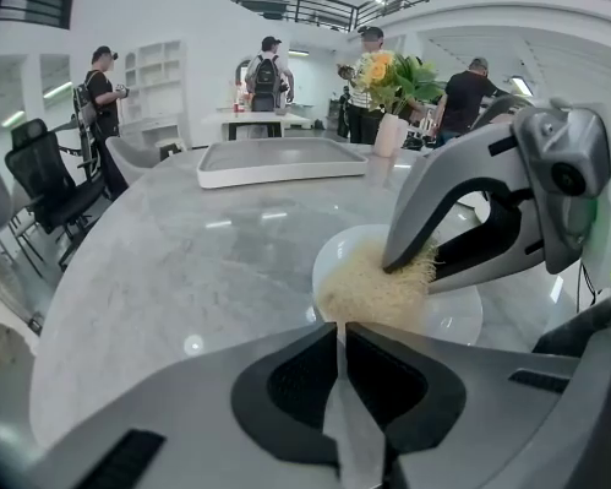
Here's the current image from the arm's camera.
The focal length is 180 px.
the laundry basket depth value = Not in the image.
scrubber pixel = <367, 288>
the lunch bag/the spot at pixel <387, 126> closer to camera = Not found.
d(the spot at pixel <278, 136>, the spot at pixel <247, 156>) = 1.048 meters.
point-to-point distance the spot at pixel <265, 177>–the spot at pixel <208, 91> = 3.318 meters.
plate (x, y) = <462, 318>
